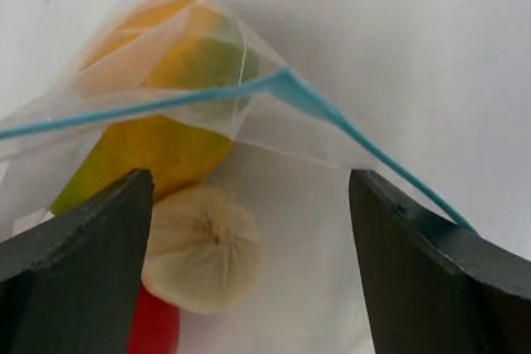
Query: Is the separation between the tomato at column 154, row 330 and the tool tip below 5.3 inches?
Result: Yep.
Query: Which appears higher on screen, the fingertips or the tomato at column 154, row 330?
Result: The fingertips.
